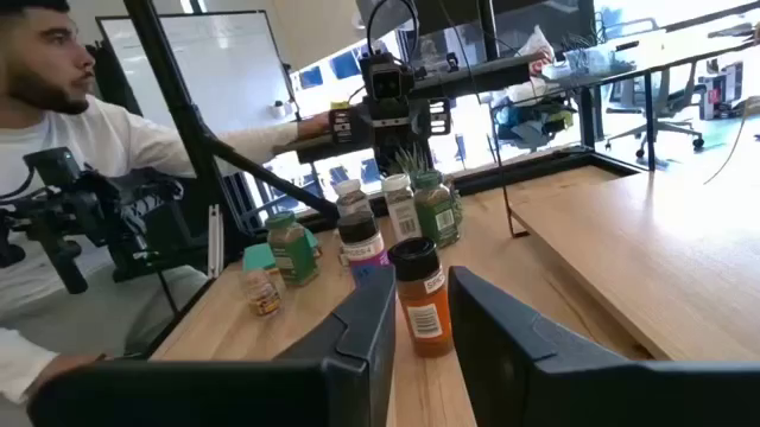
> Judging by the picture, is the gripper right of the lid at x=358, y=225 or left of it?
right
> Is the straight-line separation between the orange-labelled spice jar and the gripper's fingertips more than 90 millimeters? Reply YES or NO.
YES
